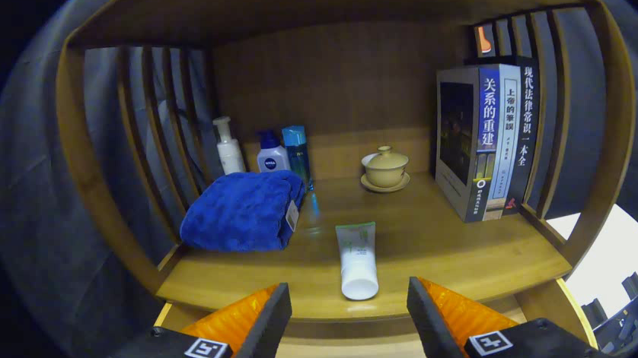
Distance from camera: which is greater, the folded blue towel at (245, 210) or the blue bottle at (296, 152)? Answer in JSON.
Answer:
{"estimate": "blue bottle"}
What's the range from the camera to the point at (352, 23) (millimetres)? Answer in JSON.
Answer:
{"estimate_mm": 381}
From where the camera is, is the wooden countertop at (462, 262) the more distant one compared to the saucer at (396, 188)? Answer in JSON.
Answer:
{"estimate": false}
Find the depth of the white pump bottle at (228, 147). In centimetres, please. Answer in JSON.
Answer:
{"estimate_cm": 47.0}
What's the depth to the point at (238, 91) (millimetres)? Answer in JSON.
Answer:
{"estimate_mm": 463}
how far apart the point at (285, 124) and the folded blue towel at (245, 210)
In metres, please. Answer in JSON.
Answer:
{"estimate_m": 0.235}
